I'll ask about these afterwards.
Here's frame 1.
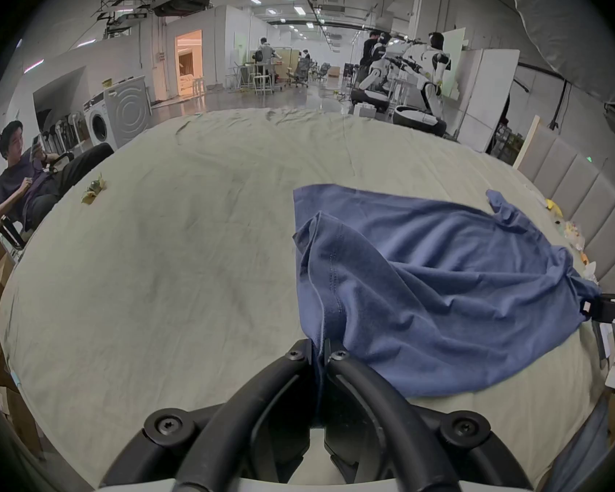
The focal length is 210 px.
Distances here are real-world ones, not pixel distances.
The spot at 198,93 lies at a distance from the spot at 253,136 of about 639 cm.
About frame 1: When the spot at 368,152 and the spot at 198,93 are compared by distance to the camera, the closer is the spot at 368,152.
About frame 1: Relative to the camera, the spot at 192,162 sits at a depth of 39 cm.
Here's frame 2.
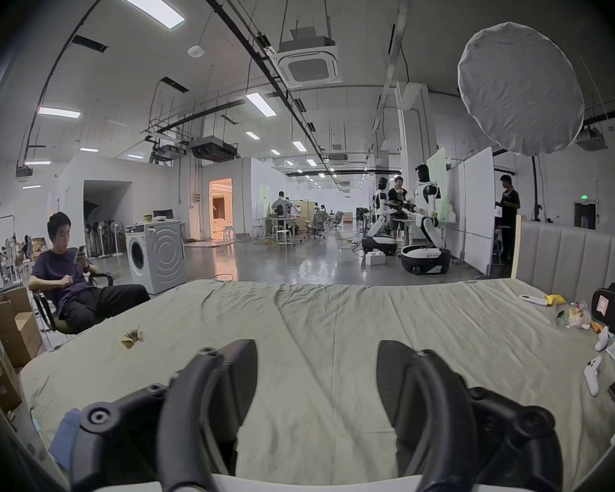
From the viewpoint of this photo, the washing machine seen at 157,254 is 205 cm away.
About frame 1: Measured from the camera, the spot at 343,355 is 8 cm away.
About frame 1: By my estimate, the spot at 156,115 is 334 cm from the camera.
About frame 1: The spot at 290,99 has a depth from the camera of 353 cm.
